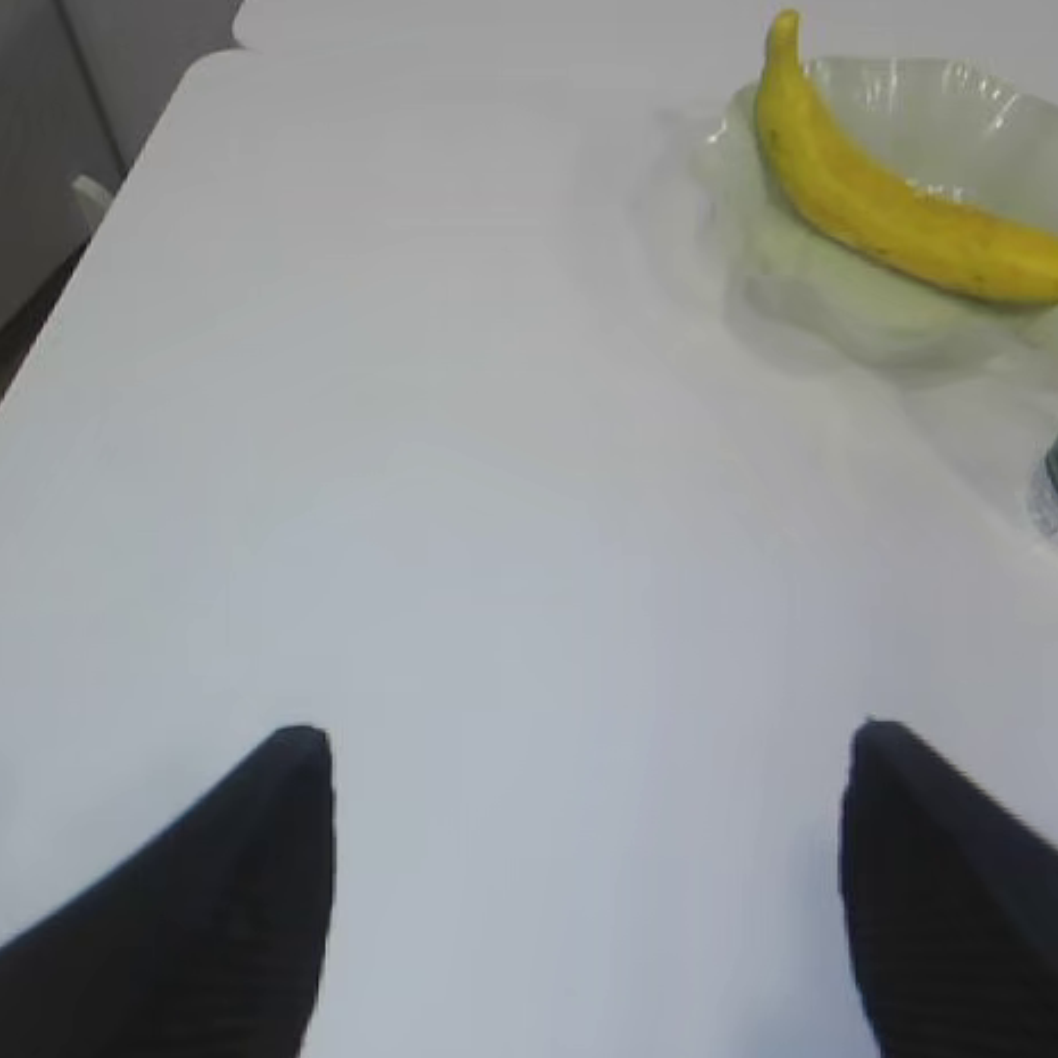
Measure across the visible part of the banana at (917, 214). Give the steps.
True span: about 16.9 cm
Opposite edges: (760, 82), (1025, 304)
Span in pixels = sqrt((1025 - 760)^2 + (304 - 82)^2) = 346 px
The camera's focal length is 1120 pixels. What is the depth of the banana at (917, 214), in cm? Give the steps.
Depth = focal length * true span / span in pixels = 1120 * 16.9 / 346 = 54.7 cm
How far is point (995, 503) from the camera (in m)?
0.495
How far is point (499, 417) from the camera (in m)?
0.516
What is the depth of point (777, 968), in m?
0.377
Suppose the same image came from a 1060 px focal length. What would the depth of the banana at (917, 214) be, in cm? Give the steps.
Depth = focal length * true span / span in pixels = 1060 * 16.9 / 346 = 51.8 cm
